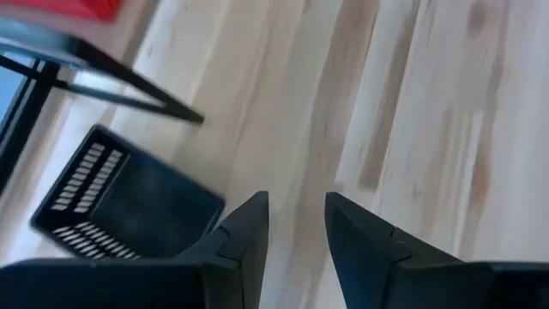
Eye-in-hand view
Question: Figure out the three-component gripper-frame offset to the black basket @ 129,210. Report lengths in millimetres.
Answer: 174 left, 105 down, 170 forward

